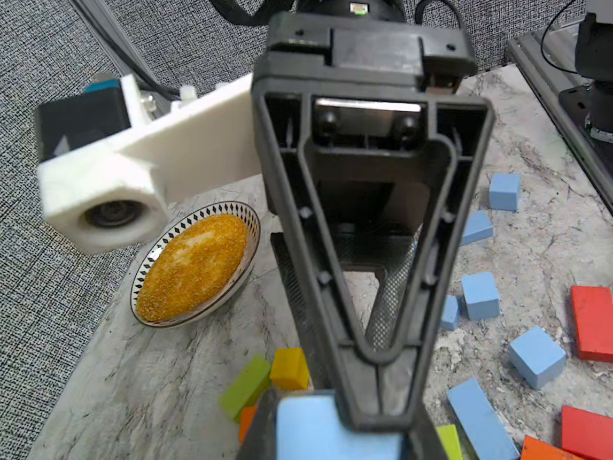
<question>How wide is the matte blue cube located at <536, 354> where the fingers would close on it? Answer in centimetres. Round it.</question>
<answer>Just about 4 cm.</answer>
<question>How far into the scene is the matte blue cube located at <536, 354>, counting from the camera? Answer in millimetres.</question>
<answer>287 mm from the camera.</answer>
